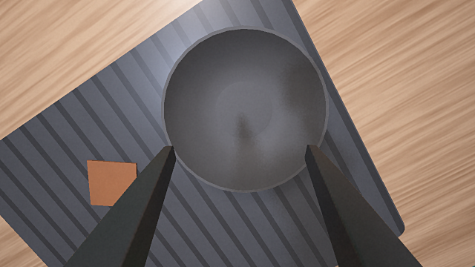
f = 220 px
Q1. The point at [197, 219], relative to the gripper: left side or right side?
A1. left

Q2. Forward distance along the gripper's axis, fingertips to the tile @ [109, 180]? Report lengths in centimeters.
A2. 11.6

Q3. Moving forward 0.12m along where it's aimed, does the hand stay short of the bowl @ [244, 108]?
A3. Yes.

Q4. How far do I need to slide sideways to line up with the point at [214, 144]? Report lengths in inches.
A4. left 1.2

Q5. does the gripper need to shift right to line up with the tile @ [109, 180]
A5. No.

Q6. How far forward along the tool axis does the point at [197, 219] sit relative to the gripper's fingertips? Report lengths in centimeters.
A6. 9.4

